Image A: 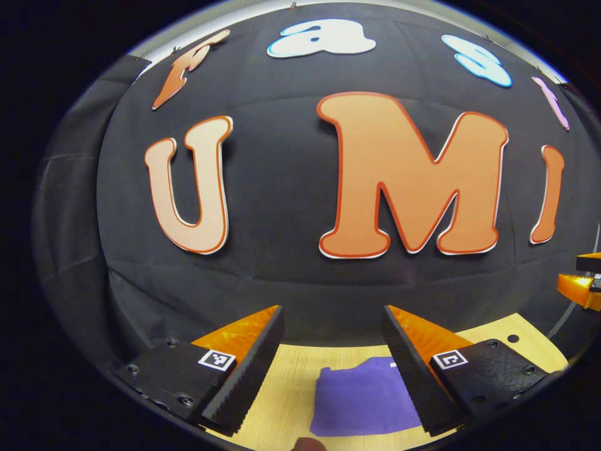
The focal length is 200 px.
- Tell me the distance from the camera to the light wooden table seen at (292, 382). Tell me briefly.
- About 37.5 centimetres.
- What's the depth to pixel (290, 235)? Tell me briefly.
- Maybe 36.5 centimetres.
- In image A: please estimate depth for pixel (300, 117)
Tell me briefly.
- Maybe 29.4 centimetres.
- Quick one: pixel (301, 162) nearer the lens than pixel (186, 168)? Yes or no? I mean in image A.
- yes
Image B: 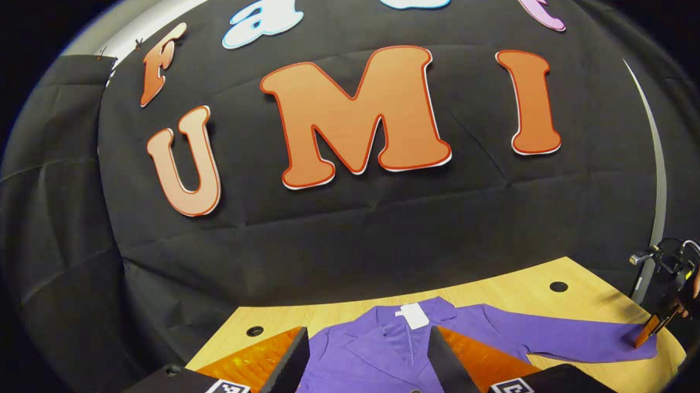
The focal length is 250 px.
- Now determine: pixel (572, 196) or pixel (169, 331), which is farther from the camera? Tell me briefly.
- Pixel (169, 331) is farther.
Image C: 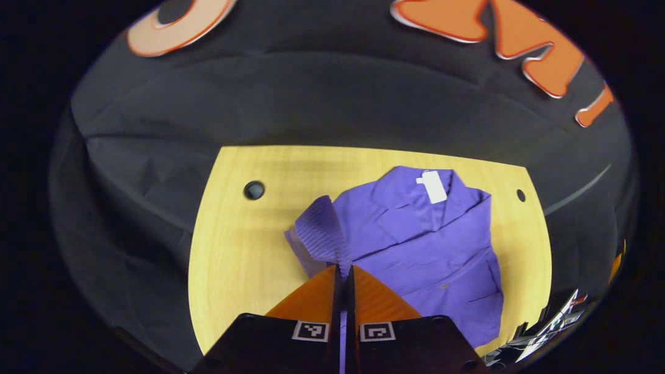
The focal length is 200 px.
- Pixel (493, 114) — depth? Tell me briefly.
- It's roughly 28.4 centimetres from the lens.
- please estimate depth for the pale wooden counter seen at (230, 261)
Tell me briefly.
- It's 35.3 centimetres away.
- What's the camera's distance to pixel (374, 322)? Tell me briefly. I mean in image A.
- Looks like 41.7 centimetres.
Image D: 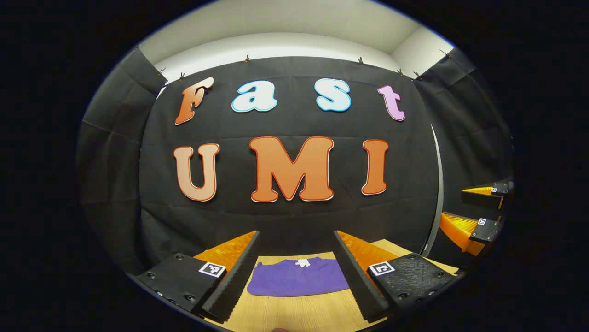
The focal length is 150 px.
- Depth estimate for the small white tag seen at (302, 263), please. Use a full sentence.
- The small white tag seen at (302, 263) sits about 62.0 centimetres away.
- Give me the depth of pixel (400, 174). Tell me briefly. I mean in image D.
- Estimated at 66.0 centimetres.
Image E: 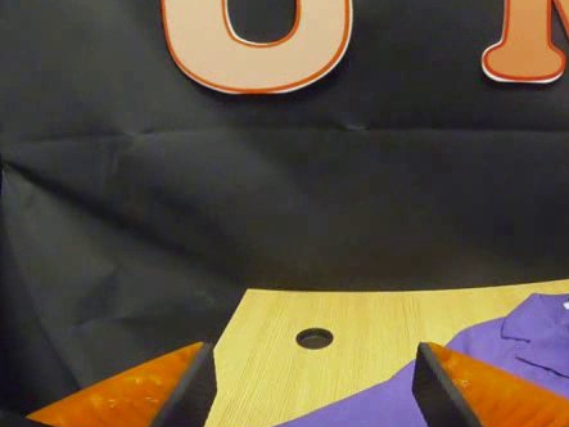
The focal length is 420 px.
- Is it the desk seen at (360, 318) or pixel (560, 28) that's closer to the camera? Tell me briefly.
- Pretty sure it's pixel (560, 28).
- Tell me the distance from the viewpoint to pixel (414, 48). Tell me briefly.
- Somewhere near 47.1 centimetres.
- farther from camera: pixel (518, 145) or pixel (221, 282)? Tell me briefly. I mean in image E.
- Pixel (221, 282) sits farther back.
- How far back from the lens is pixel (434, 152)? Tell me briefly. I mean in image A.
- 26.1 centimetres from the camera.
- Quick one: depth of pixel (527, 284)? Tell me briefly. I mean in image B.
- Looks like 49.7 centimetres.
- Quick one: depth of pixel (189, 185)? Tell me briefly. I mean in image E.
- 64.7 centimetres, roughly.
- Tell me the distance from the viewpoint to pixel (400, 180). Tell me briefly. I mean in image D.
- Roughly 66.4 centimetres from the viewpoint.
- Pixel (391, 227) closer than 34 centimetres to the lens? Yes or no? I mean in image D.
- no
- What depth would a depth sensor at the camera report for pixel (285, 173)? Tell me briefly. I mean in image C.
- It's about 47.0 centimetres away.
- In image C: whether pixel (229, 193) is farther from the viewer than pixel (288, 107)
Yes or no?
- yes
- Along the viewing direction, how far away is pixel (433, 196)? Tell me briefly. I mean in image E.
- Somewhere near 58.7 centimetres.
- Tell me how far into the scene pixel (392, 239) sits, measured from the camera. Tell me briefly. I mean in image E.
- Roughly 64.5 centimetres from the viewpoint.
